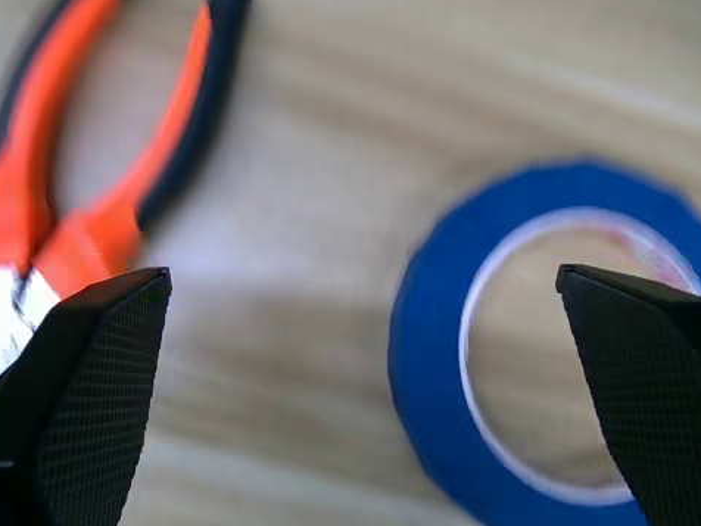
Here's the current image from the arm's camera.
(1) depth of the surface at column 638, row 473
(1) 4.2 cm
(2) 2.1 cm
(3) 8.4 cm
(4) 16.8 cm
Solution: (3)
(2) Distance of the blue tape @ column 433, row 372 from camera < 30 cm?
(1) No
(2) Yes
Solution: (2)
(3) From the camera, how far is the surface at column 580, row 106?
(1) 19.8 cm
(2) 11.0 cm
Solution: (1)
